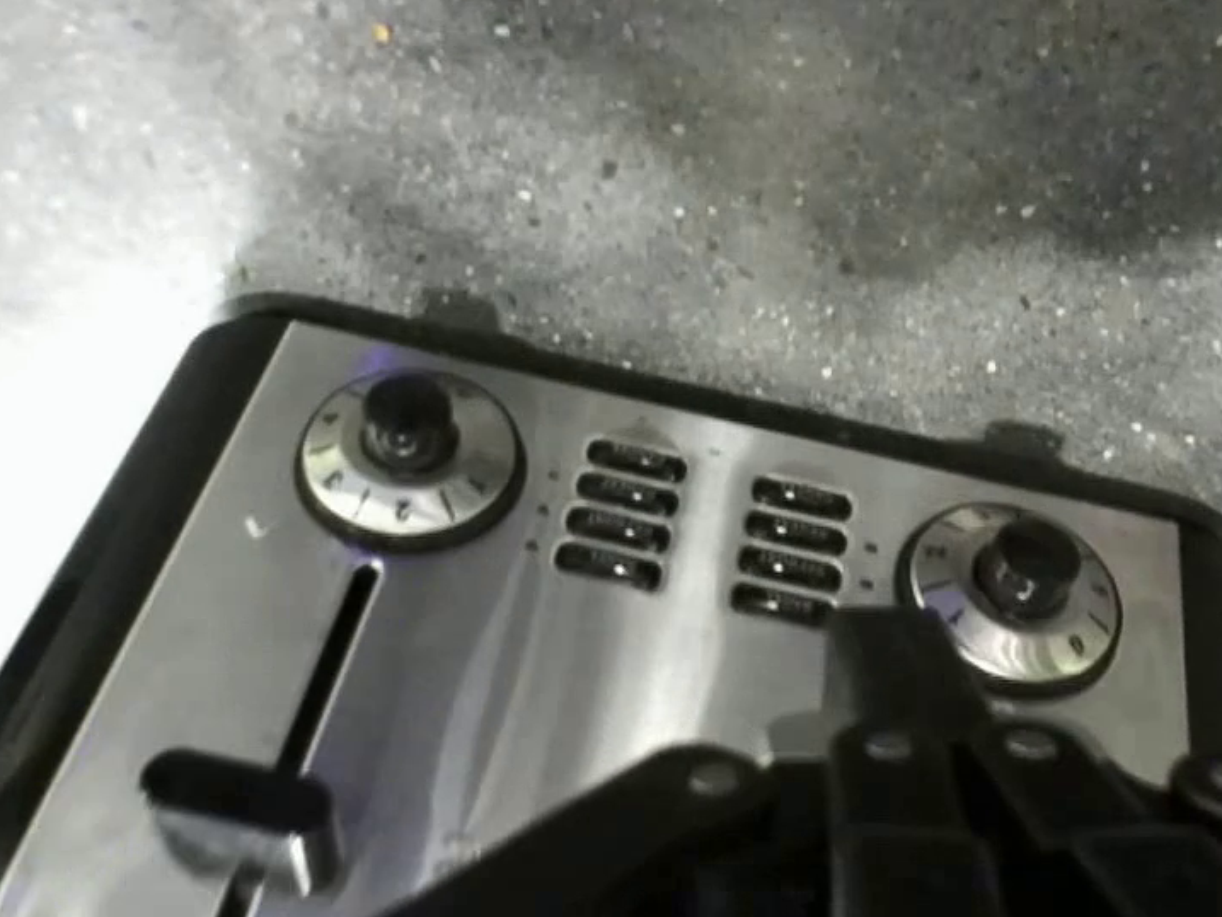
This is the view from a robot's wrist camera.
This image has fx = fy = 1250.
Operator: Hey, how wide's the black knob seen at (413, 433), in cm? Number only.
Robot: 1.8
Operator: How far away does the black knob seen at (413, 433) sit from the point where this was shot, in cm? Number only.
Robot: 26.3
